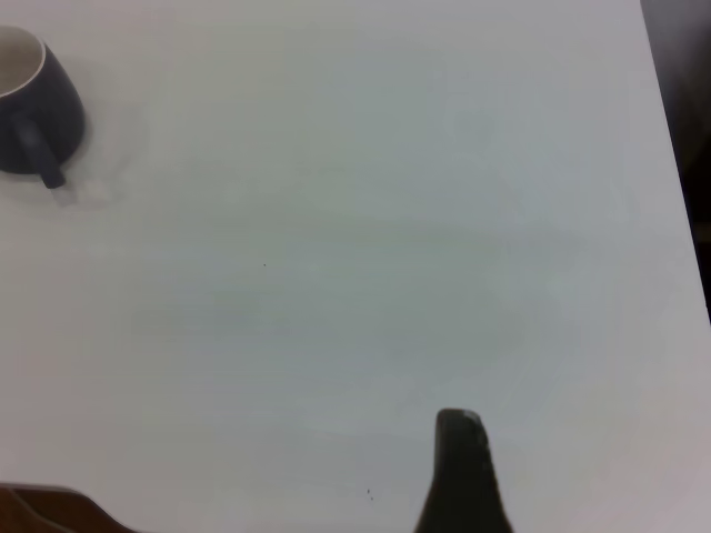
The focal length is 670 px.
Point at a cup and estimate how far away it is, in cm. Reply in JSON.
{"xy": [40, 104], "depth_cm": 51.7}
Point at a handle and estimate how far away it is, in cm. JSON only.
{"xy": [36, 147], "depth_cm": 51.1}
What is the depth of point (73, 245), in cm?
54.0
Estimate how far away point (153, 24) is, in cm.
65.9
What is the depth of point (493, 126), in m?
0.607
